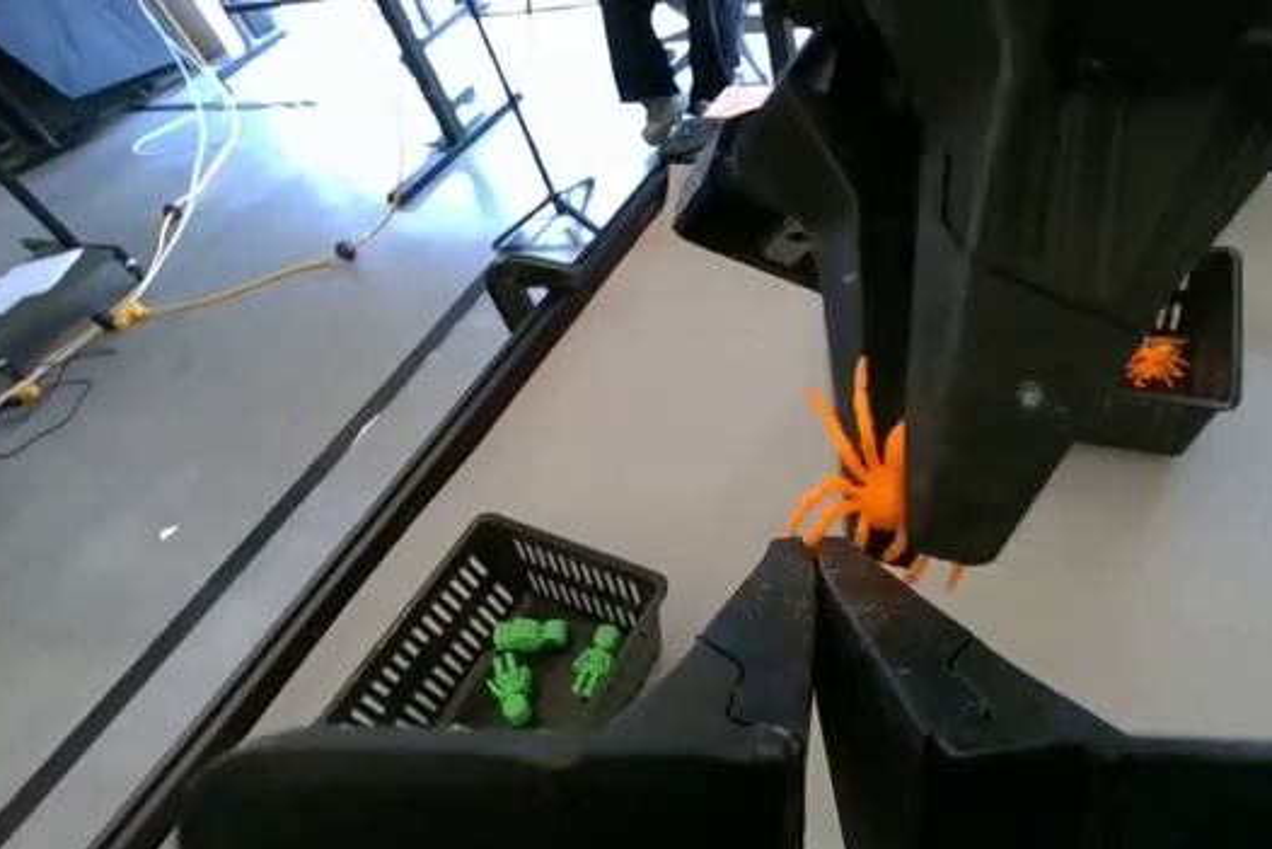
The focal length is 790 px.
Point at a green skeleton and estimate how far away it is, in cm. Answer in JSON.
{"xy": [591, 680], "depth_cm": 34.0}
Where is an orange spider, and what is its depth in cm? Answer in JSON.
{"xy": [869, 484], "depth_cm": 11.8}
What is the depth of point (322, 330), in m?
2.191
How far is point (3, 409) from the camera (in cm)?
228.5
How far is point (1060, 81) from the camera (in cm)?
9.1
